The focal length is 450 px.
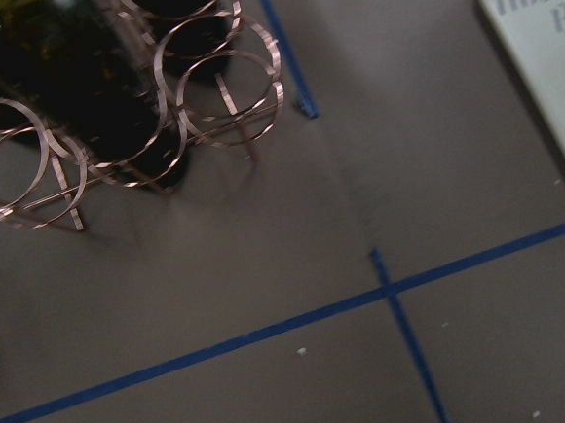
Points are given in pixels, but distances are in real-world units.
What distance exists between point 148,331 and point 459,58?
1.274 ft

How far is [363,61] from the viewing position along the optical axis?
1.452 ft

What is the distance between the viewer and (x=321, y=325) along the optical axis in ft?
1.300

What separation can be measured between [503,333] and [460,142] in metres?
0.175

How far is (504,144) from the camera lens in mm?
426

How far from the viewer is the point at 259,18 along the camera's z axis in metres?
0.450

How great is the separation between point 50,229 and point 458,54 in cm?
42.1

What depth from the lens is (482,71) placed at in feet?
1.446

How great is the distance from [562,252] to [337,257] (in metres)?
0.201

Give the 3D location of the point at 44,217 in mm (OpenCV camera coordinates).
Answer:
(-219, 5, 413)

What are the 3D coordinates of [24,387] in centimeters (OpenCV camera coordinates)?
(-22.3, 15.2, 38.8)

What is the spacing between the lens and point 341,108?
43.3cm

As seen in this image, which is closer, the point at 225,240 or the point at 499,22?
the point at 225,240

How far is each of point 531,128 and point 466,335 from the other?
0.204 metres

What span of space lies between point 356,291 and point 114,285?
0.215 metres

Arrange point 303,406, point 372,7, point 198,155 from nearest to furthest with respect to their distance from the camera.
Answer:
point 303,406, point 198,155, point 372,7

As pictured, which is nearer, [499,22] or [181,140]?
[181,140]

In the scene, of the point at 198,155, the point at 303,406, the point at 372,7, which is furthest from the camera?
the point at 372,7

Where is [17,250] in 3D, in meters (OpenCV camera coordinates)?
(-0.241, 0.035, 0.408)

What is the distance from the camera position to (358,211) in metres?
0.415

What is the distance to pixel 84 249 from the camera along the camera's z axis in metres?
0.409

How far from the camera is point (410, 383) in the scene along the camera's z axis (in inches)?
15.24

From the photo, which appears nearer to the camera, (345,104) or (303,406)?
(303,406)
